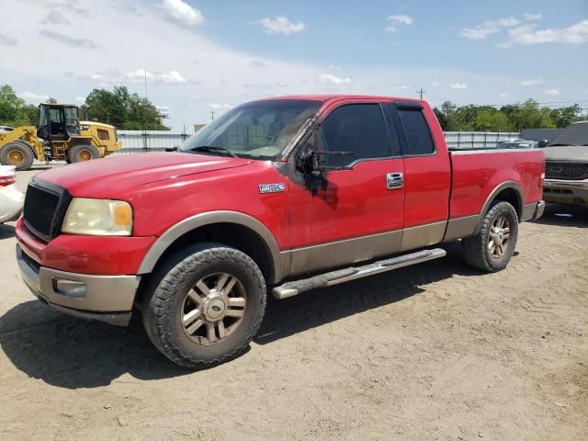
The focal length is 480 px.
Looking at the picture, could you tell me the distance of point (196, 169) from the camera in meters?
3.41

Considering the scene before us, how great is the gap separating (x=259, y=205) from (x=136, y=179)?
890mm

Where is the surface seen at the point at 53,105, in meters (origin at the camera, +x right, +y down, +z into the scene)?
(-9.19, -4.41, 18.47)

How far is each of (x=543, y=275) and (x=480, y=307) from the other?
5.11 feet

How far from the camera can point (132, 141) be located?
28750 millimetres

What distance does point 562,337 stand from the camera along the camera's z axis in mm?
4055

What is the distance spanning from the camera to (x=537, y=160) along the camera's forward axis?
6.27m

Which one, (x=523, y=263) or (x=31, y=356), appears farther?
(x=523, y=263)

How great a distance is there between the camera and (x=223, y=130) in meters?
4.47

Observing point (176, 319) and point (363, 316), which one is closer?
point (176, 319)

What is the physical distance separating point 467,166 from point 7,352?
458 centimetres

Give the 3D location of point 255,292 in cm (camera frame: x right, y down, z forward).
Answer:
(-28, 54, 360)

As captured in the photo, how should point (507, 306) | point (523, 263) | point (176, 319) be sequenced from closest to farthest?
point (176, 319) < point (507, 306) < point (523, 263)

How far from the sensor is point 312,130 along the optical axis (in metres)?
3.95

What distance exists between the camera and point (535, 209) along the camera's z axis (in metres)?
6.42

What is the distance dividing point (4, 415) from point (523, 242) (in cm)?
712

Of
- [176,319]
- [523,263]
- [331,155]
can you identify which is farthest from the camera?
[523,263]

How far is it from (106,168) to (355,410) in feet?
7.83

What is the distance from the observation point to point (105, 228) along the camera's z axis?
3.08 metres

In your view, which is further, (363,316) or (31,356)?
(363,316)

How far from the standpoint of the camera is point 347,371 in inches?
136

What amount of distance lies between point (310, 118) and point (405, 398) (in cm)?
226

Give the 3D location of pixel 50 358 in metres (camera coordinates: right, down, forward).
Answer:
(-1.81, 1.03, 3.58)
